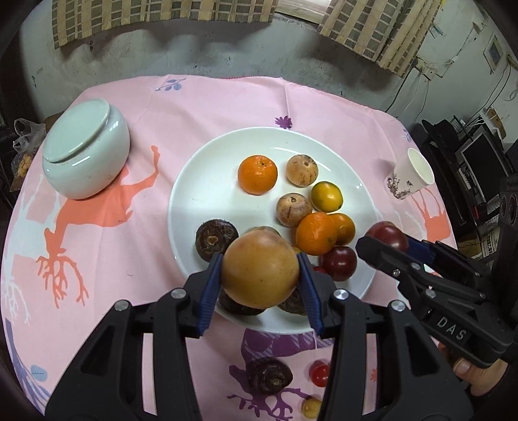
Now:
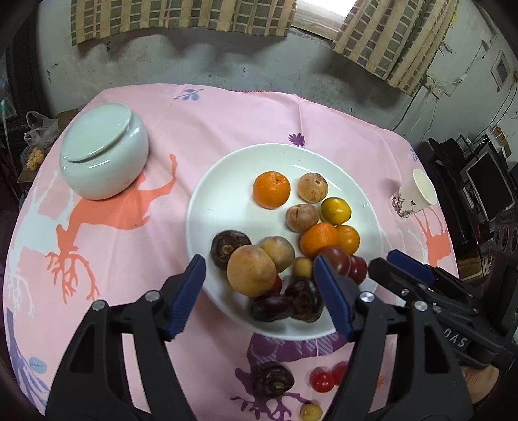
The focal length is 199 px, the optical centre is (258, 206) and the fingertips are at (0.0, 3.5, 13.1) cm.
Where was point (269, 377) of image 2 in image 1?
[265, 373]
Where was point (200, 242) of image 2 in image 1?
[183, 234]
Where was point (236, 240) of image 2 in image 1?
[221, 230]
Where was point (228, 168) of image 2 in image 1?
[211, 154]
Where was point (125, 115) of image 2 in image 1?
[103, 110]
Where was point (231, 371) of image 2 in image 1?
[225, 369]
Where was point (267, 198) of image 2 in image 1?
[253, 183]
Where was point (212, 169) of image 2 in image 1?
[194, 157]
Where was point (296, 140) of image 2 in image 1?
[283, 122]
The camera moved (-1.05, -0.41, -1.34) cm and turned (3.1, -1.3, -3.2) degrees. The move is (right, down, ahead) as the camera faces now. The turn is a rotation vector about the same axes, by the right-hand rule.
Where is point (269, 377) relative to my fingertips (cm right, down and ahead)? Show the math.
Match in image 1: (265, 373)
Lens distortion: too large to triangulate
Depth ~ 14.3 cm
Right of the camera ~ 1.0 cm
Down from the camera ~ 17.0 cm
From the fingertips = (right, down, depth) - fingertips = (1.0, 17.0, 14.3) - (0.0, 3.5, 13.1) = (1.0, 13.5, 1.2) cm
Is that point where the fingertips would close? no
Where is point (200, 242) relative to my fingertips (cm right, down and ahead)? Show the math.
Match in image 1: (183, 234)
Lens distortion: too large to triangulate
Depth ~ 19.8 cm
Right of the camera ~ -6.1 cm
Down from the camera ~ 3.8 cm
From the fingertips = (right, down, depth) - fingertips = (-6.1, 3.8, 19.8) - (0.0, 3.5, 13.1) = (-6.1, 0.3, 6.7) cm
Is that point where the fingertips would close? no
